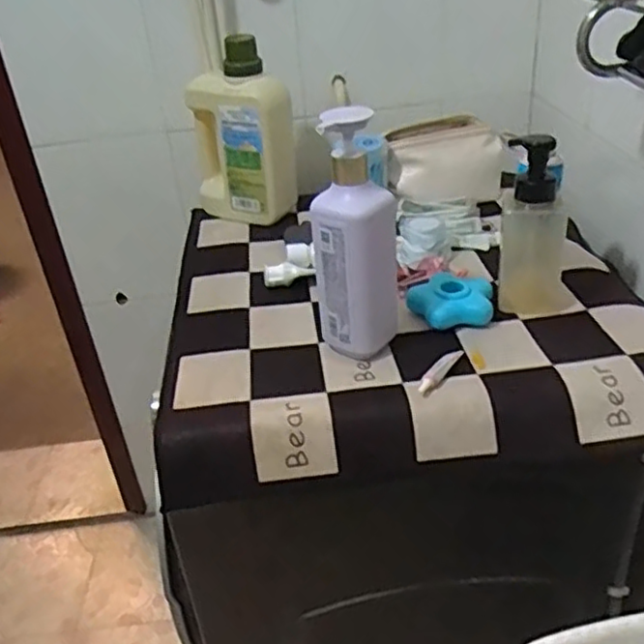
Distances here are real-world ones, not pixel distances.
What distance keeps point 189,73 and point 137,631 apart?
3.606ft

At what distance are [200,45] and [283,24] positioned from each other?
13.9 centimetres

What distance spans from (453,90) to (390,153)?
0.297 meters

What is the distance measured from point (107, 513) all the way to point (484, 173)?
120.5 cm

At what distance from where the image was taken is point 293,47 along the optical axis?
3.566 ft

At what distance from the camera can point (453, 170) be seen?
1018mm

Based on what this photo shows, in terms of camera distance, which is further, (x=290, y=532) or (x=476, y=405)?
(x=290, y=532)

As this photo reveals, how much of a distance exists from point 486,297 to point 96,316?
0.846 metres

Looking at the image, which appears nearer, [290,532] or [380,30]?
[290,532]

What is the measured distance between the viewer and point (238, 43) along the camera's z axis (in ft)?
3.005

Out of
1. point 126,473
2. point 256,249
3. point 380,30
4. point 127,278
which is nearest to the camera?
point 256,249

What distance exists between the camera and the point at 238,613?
86.1 cm

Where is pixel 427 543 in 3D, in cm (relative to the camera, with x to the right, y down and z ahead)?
(12.3, 25.8, 77.4)

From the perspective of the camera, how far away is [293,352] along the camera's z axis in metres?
0.761

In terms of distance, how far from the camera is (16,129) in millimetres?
1175

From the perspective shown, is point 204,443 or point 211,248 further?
point 211,248

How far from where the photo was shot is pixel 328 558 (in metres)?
0.773

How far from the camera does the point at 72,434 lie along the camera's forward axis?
6.781ft

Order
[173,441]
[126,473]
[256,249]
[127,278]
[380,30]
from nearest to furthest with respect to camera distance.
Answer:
1. [173,441]
2. [256,249]
3. [380,30]
4. [127,278]
5. [126,473]

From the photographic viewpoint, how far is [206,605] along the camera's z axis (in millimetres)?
863

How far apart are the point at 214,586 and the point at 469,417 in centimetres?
41.3

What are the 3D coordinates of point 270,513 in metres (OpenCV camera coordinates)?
(-0.057, 0.213, 0.740)

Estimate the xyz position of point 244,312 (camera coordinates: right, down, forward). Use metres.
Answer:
(-0.098, -0.012, 0.839)
